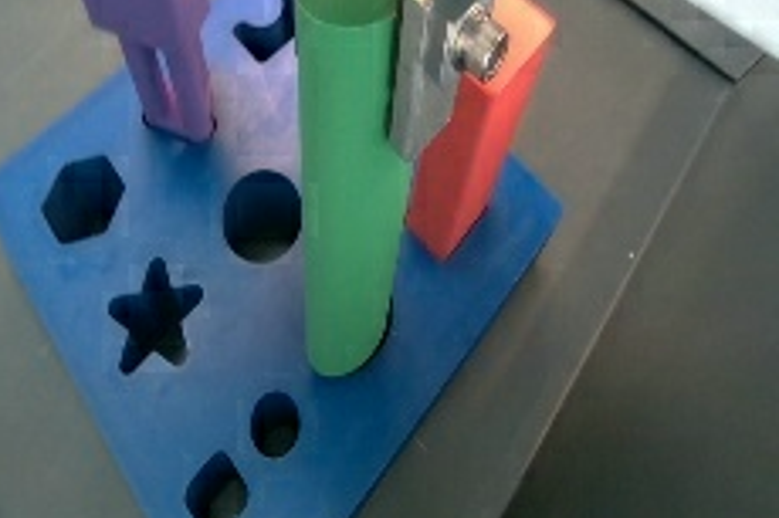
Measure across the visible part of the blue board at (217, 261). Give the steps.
Physical span ≈ 23.2 cm
Edge pixels: (61, 123), (411, 432)
Span in pixels = sqrt((411 - 61)^2 + (432 - 123)^2) = 467 px
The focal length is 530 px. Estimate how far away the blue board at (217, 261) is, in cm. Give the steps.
Distance from the camera = focal length * physical span / span in pixels = 530 * 23.2 / 467 = 26.3 cm
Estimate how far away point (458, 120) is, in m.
0.209
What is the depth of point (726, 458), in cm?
17.8
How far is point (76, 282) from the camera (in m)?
0.266
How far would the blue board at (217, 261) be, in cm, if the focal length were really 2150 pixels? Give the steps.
Distance from the camera = focal length * physical span / span in pixels = 2150 * 23.2 / 467 = 106.8 cm
